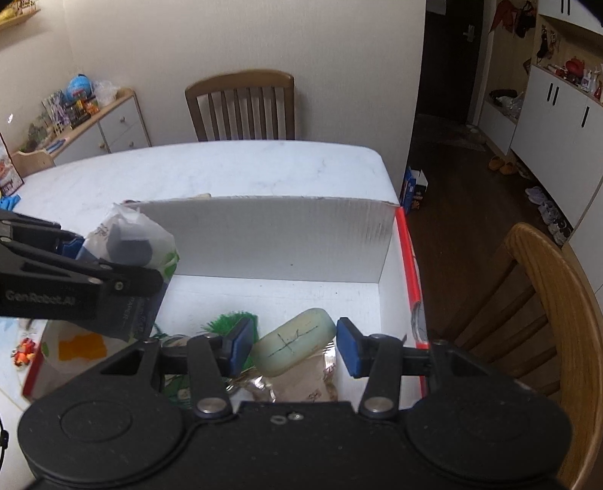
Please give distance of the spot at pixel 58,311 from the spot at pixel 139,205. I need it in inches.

about 7.3 in

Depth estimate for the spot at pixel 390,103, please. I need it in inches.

about 42.2 in

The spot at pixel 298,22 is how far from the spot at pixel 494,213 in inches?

about 61.6 in

